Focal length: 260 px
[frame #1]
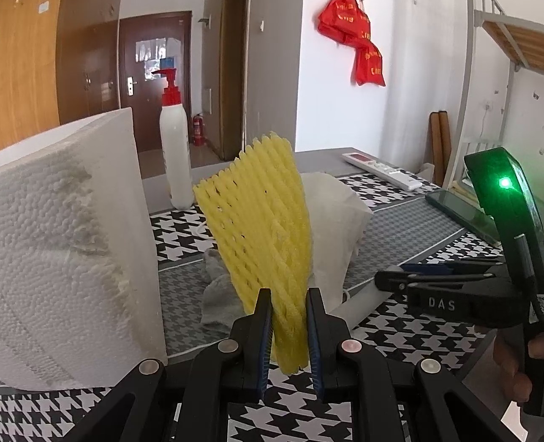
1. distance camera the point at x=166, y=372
Approximately 0.2 feet.
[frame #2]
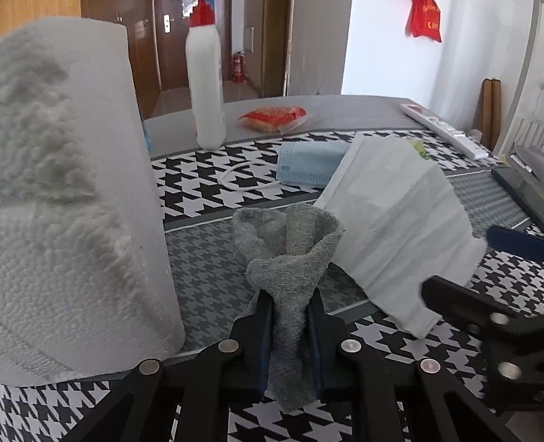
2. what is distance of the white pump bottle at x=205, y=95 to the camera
Approximately 0.8 feet.
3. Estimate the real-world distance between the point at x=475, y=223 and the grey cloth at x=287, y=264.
Approximately 0.8 feet.
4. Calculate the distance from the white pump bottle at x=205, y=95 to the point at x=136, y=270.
Approximately 0.7 feet.
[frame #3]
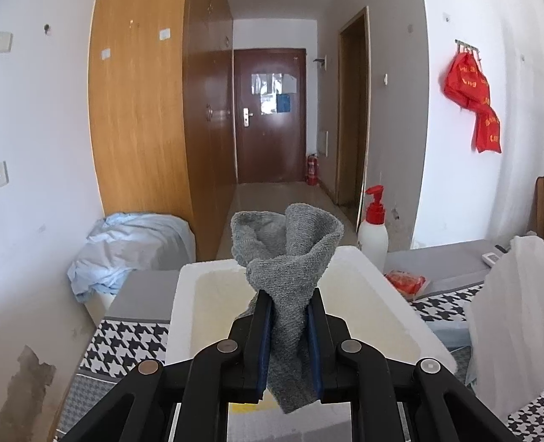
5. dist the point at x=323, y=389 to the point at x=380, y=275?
Approximately 0.6 feet.
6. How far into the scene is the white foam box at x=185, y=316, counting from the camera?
Approximately 0.6 feet.
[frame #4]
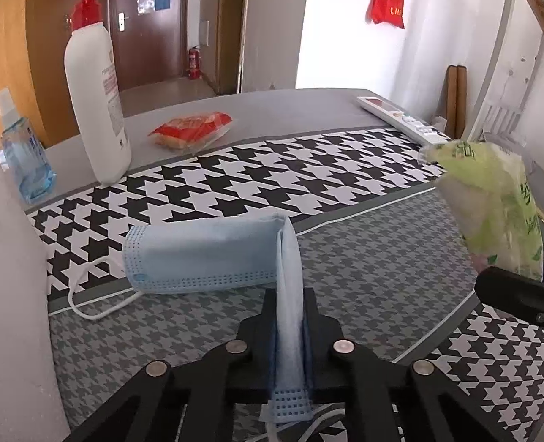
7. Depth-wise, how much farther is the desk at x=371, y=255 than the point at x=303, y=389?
Approximately 0.3 feet.
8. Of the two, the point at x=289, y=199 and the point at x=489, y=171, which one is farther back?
The point at x=289, y=199.
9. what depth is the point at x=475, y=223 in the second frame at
Approximately 0.7 feet.
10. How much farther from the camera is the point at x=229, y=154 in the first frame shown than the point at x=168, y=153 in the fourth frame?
8.5 feet.
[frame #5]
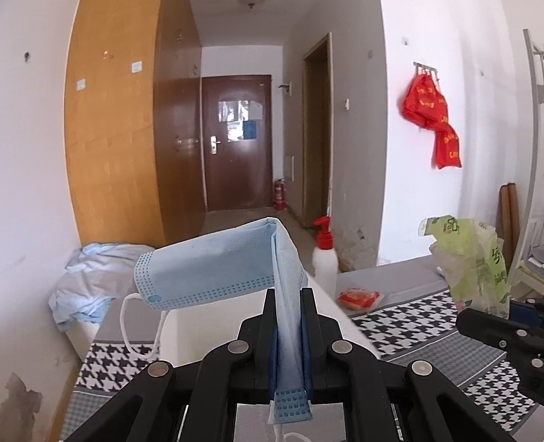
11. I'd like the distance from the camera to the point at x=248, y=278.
Approximately 0.4 feet.
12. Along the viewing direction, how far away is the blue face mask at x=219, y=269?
Approximately 0.4 feet.
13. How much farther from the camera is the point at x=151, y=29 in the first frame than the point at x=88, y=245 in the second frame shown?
8.1 feet.
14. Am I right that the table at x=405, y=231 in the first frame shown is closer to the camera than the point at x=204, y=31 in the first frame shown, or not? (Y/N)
Y.
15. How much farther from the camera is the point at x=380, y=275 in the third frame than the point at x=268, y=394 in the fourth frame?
0.5 feet.
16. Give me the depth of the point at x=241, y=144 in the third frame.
Approximately 12.0 feet.
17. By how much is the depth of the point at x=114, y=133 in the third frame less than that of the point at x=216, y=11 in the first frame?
3.5 feet.
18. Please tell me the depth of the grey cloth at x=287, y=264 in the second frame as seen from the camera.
Approximately 0.4 feet.
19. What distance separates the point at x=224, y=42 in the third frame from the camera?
Approximately 7.6 feet.
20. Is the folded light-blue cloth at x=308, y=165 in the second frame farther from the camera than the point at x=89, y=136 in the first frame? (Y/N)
Y.
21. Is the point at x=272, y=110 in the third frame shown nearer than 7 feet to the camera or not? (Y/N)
N.
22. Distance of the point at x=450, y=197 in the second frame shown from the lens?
Approximately 0.6 feet.
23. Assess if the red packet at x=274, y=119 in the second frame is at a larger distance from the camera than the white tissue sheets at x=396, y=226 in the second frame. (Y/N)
Y.
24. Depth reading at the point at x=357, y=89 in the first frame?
Approximately 4.6 feet.
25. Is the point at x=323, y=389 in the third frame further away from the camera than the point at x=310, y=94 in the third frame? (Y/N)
N.
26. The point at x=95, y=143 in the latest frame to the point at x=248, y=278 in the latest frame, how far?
Approximately 4.8 feet.
